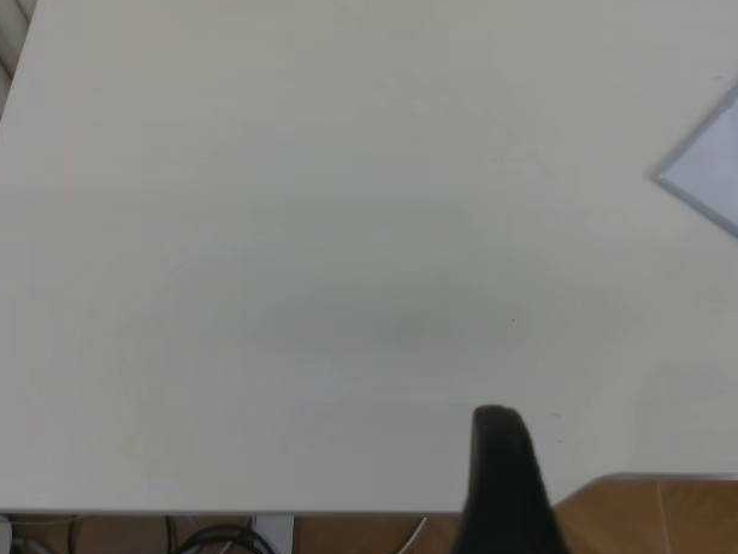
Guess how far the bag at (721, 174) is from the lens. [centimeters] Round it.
54cm

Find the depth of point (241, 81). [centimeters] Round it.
60cm

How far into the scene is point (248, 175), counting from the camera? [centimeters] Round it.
56cm

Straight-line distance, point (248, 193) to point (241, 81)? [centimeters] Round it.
11cm

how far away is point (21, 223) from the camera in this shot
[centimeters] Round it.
54cm

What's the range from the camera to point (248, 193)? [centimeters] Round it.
55cm

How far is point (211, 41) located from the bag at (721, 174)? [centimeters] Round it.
41cm

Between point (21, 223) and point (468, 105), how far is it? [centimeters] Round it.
34cm

